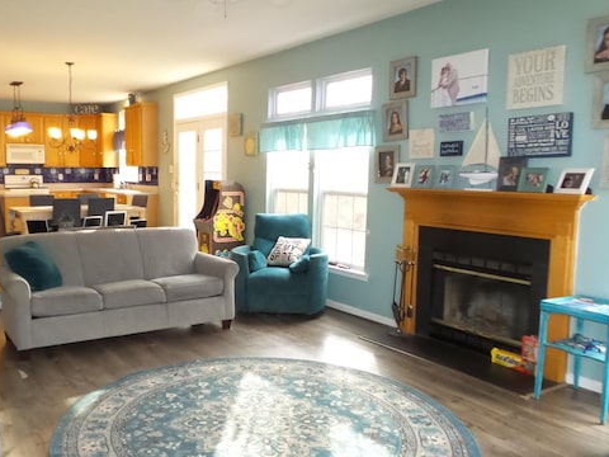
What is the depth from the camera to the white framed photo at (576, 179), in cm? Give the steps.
Edges: (554, 191), (594, 168)
Actual size across the line of sight ≈ 31.6 cm
Apparent size = sqrt((594 - 554)^2 + (191 - 168)^2) = 46 px
Focal length ≈ 550 px
Depth = focal length * actual size / apparent size = 550 * 31.6 / 46 = 377.8 cm
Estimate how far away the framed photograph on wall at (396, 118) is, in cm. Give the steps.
Edges: (395, 100), (396, 140)
Actual size across the line of sight ≈ 38.0 cm
Apparent size = sqrt((396 - 395)^2 + (140 - 100)^2) = 40 px
Depth = focal length * actual size / apparent size = 550 * 38.0 / 40 = 522.5 cm
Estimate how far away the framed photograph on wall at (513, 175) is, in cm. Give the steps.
Edges: (512, 156), (512, 191)
Actual size across the line of sight ≈ 26.6 cm
Apparent size = 191 - 156 = 35 px
Depth = focal length * actual size / apparent size = 550 * 26.6 / 35 = 418.0 cm
